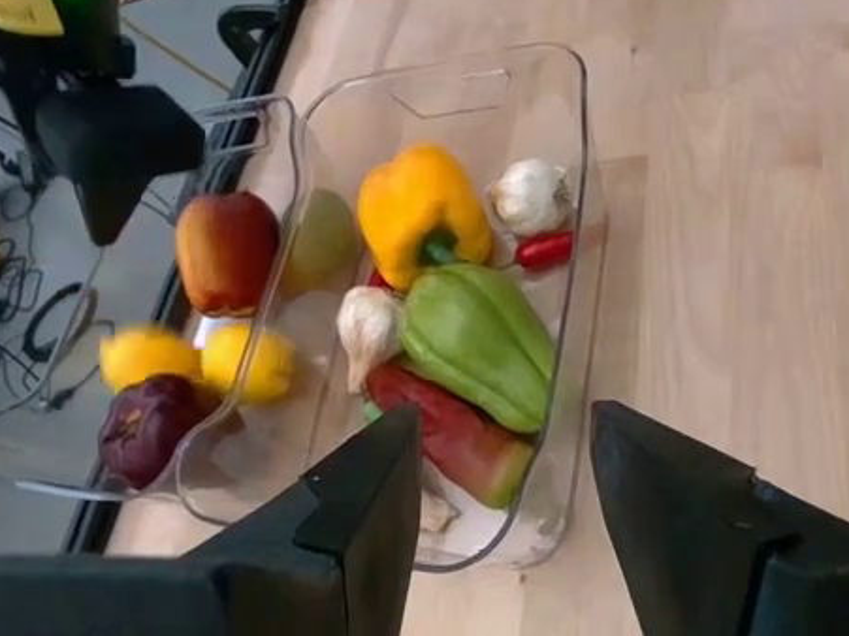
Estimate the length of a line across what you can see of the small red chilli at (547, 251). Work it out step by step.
Real size: about 3.4 cm
Opposite edges: (515, 257), (571, 248)
Size in pixels = sqrt((571 - 515)^2 + (257 - 248)^2) = 57 px
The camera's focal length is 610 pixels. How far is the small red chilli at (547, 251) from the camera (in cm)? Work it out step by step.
Distance = focal length * real size / size in pixels = 610 * 3.4 / 57 = 36.4 cm
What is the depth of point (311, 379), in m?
0.41
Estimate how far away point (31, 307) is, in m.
2.18
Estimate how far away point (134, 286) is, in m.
0.47
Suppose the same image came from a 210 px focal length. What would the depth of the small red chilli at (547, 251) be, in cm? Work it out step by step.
Distance = focal length * real size / size in pixels = 210 * 3.4 / 57 = 12.5 cm
